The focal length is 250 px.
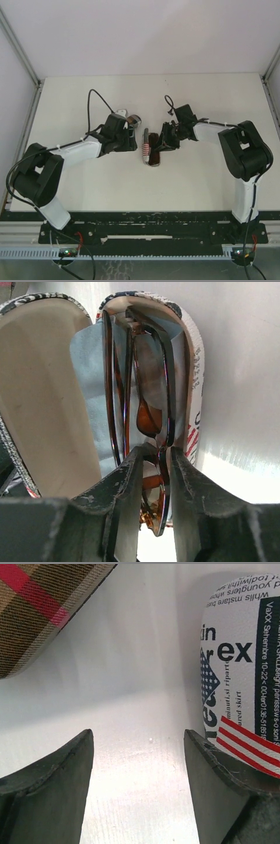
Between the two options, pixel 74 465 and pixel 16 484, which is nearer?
pixel 74 465

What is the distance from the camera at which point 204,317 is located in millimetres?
104

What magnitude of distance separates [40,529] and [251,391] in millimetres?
96

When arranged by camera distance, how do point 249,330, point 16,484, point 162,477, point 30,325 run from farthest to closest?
point 16,484 > point 162,477 > point 30,325 > point 249,330

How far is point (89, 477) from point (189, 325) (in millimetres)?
113

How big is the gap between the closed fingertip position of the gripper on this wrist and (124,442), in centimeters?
2.1

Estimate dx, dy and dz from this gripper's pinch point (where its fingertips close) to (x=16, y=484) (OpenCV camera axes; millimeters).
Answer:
(-220, 89, 295)

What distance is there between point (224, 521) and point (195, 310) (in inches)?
3.65

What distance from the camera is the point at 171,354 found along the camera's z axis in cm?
10.6

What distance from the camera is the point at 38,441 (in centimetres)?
13.2

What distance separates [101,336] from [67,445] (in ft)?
0.21

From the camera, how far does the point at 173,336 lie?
104mm

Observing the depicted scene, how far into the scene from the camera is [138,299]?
0.345 ft

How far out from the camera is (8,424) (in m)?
0.12

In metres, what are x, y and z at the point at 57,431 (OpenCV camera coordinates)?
(-0.044, 0.005, 0.141)

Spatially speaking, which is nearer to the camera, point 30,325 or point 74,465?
point 30,325

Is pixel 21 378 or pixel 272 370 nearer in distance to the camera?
pixel 272 370

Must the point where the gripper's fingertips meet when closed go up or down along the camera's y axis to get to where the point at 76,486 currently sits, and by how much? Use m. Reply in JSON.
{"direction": "down", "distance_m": 0.024}

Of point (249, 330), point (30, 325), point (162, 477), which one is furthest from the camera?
point (162, 477)

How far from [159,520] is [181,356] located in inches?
3.80

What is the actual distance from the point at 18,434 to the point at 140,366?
0.215ft

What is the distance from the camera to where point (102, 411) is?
0.14 m

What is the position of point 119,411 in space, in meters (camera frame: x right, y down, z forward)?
(-0.010, -0.006, 0.132)

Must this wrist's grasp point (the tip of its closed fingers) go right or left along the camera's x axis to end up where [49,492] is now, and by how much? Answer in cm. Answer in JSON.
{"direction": "left", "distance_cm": 6.0}

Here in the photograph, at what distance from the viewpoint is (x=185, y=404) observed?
116 millimetres

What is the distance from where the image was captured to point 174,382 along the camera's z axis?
0.364ft

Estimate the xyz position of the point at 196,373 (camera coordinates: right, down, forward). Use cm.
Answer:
(2.5, -2.1, 10.9)
